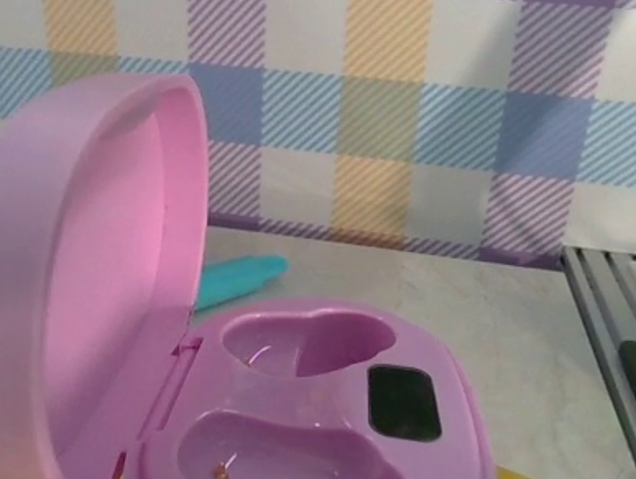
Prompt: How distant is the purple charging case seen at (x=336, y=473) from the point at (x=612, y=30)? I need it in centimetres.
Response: 68.5 cm

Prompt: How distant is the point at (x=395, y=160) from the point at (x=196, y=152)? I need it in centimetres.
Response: 65.1 cm

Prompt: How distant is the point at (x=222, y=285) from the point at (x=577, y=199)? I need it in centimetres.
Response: 40.9 cm

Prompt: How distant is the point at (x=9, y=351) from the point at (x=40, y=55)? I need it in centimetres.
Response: 81.5 cm

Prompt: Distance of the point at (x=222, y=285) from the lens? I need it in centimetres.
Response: 53.7 cm

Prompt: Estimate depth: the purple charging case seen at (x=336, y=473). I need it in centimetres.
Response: 6.8 cm

